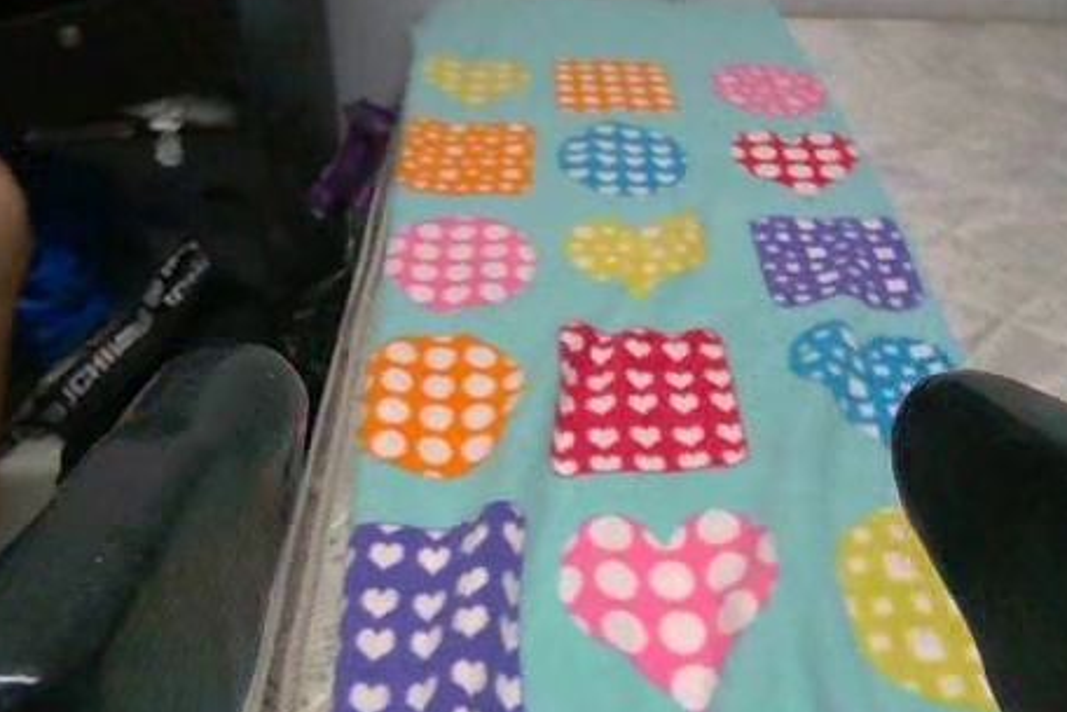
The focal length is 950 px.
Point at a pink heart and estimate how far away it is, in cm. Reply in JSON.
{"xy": [672, 605], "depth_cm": 53.7}
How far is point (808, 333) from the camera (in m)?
0.734
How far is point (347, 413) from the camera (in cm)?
65.4
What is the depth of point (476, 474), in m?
0.607
